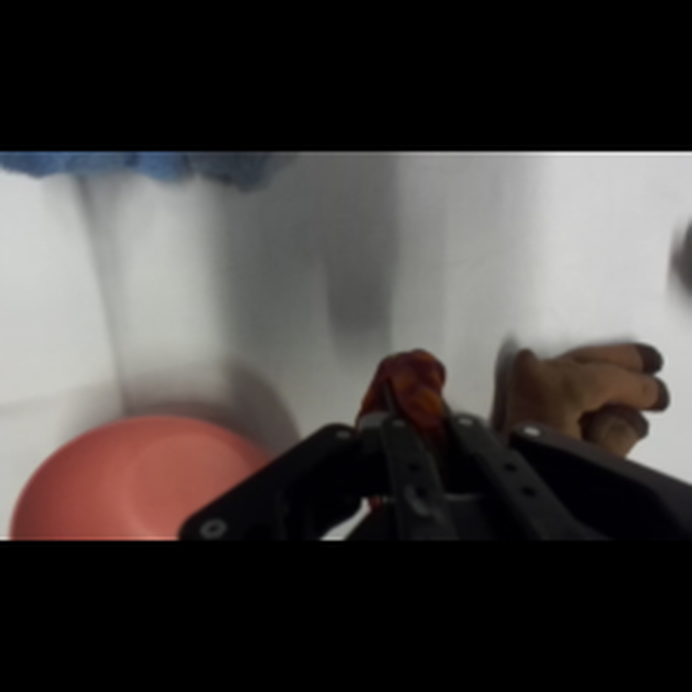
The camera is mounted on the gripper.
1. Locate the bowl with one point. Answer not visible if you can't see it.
(143, 483)
